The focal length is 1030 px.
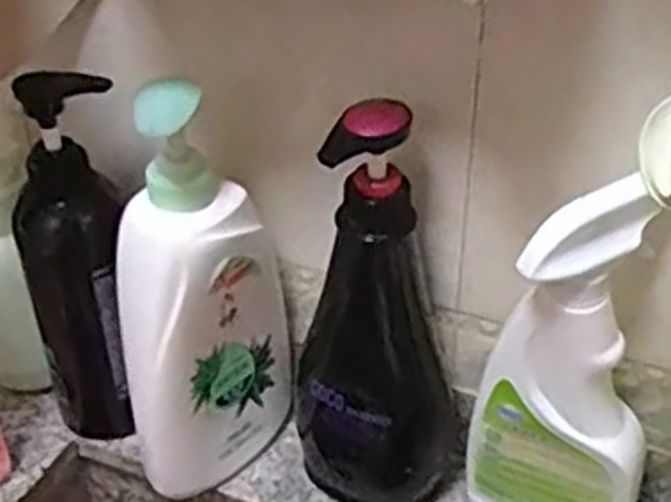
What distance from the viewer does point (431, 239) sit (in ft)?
1.951

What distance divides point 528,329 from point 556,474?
0.113m

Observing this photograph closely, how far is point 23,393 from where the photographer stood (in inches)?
29.73

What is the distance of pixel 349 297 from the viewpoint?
23.67 inches

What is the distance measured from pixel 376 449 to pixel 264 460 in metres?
0.079

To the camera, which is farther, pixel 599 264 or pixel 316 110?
pixel 316 110

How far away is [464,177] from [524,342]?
0.096 metres

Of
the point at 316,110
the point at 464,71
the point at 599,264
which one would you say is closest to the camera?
the point at 599,264

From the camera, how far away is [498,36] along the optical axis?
1.664 feet

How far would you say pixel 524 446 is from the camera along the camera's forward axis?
582mm

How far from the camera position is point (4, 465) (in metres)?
0.695

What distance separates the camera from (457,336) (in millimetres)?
629

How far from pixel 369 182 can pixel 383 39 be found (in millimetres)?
77

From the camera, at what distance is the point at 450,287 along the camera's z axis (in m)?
0.611

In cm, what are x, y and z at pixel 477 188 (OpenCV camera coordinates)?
(7.7, -3.4, 55.8)

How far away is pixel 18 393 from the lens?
75.4 cm

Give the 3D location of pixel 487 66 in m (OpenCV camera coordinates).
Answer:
(0.076, -0.092, 0.518)

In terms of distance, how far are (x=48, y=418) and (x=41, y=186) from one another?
0.194 metres

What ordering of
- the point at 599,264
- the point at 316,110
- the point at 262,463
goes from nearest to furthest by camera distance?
the point at 599,264 → the point at 316,110 → the point at 262,463

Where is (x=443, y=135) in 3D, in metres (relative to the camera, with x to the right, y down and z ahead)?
(0.058, -0.062, 0.555)

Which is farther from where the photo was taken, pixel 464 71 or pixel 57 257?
pixel 57 257

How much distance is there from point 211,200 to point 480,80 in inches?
6.38

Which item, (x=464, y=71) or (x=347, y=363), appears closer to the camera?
(x=464, y=71)
